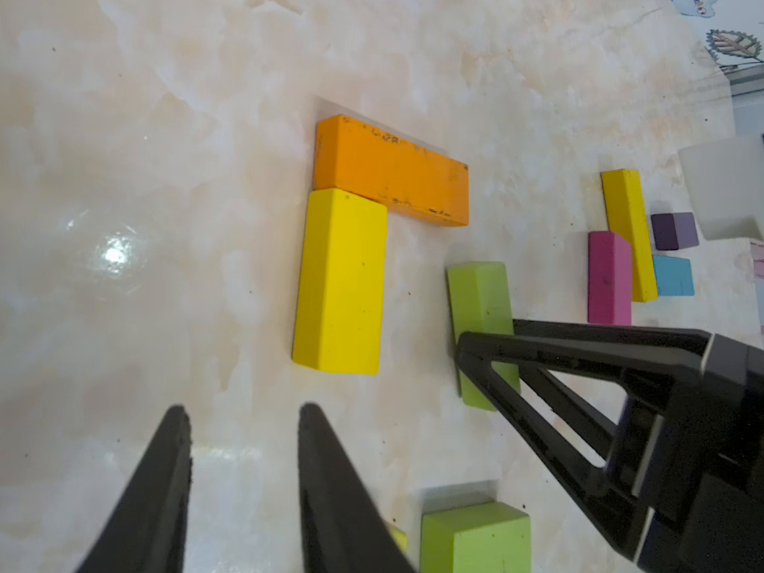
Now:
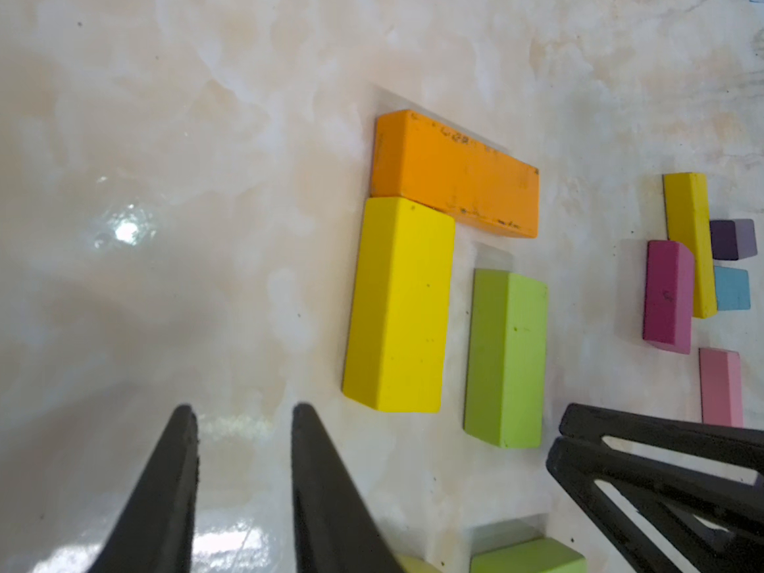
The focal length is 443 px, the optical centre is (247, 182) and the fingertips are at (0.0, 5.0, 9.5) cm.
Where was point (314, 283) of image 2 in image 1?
[264, 265]
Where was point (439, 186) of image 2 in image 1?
[372, 179]
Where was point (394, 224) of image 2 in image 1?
[331, 211]
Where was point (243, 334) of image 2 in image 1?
[200, 307]
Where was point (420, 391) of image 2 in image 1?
[358, 355]
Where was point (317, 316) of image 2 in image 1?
[267, 293]
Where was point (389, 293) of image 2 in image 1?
[327, 270]
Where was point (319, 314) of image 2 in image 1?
[269, 291]
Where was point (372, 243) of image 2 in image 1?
[314, 229]
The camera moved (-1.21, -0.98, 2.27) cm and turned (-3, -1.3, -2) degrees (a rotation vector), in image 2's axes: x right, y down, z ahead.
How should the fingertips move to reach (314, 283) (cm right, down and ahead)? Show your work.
Same point in image 1: (264, 265)
Lens distortion: small
With the camera's turn undone = (264, 265) rotated by (3, 1.3, 2) degrees = (271, 242)
Disparity in x = 271 - 314 = -43 px
Pixels from centre = 271 - 247 = 24 px
Depth = (focal length * move right - pixels from centre * move ahead) / disparity = (443 * (-1.21) - 24 * 2.27) / (-43) = (-536.03 - 54.48) / (-43) = -590.51 / (-43) = 13.7 cm
Right of the camera ~ 2.1 cm
Down from the camera ~ 2.9 cm
Offset = (right, down, depth) - fingertips = (2.1, 2.9, 13.7) - (0.0, 5.0, 9.5) = (2.1, -2.1, 4.2) cm
If I closed now, would that point be between the fingertips? no
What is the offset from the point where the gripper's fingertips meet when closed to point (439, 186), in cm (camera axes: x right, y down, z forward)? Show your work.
Same point in image 1: (372, 179)
Lens distortion: small
With the camera's turn undone = (372, 179) rotated by (3, 1.3, 2) degrees = (384, 160)
Disparity in x = 384 - 439 = -55 px
Pixels from centre = 384 - 247 = 137 px
Depth = (focal length * move right - pixels from centre * move ahead) / disparity = (443 * (-1.21) - 137 * 2.27) / (-55) = (-536.03 - 310.99) / (-55) = -847.02 / (-55) = 15.4 cm
Right of the camera = (x - centre x) * depth / focal length = (439 - 247) * 15.4 / 443 = 6.7 cm
Down from the camera = (y - centre y) * depth / focal length = (186 - 182) * 15.4 / 443 = 0.1 cm
Offset = (right, down, depth) - fingertips = (6.7, 0.1, 15.4) - (0.0, 5.0, 9.5) = (6.7, -4.9, 5.9) cm
If I closed now, would that point be between the fingertips? no
